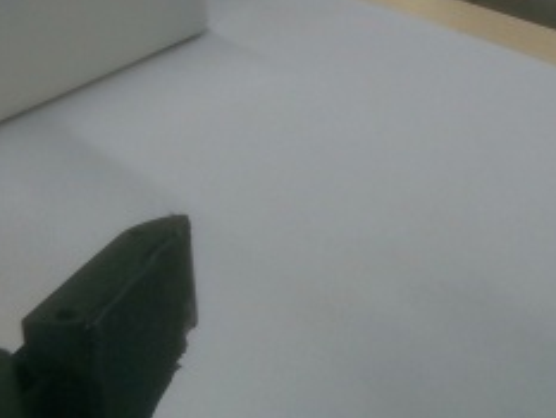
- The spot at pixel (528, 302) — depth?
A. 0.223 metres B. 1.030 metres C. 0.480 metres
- A.
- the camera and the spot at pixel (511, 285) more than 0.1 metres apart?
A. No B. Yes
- B.
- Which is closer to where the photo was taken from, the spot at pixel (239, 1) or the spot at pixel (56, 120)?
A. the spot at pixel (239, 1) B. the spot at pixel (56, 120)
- B.
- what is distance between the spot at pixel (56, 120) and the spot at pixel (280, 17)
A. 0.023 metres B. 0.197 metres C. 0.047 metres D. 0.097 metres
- B.
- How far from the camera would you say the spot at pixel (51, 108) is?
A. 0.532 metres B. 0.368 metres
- B.
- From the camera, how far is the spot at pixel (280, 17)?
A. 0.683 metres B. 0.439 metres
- B.
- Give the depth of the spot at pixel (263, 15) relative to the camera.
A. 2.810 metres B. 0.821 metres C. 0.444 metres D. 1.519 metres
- C.
